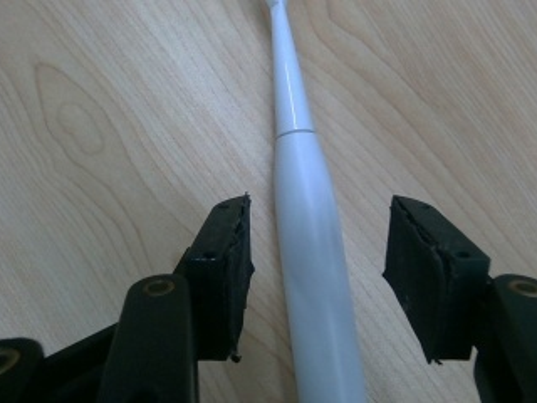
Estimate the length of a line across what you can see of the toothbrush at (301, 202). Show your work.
Physical size ≈ 2.2 cm
Edge pixels: (276, 206), (334, 198)
Size in the image = √((334 - 276)² + (206 - 198)²) = 59 px
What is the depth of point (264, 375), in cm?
14.7
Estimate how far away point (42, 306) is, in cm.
13.9
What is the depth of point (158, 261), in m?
0.15
